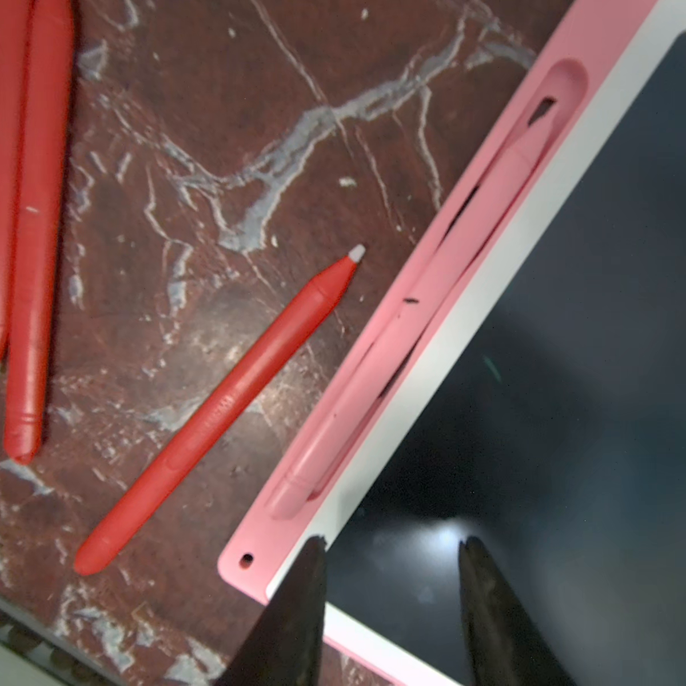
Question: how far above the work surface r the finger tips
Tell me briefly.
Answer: The drop is 1.8 centimetres.

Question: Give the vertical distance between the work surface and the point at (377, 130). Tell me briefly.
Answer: Its height is 0.0 centimetres.

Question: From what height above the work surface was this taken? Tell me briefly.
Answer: The camera is at 10.3 centimetres.

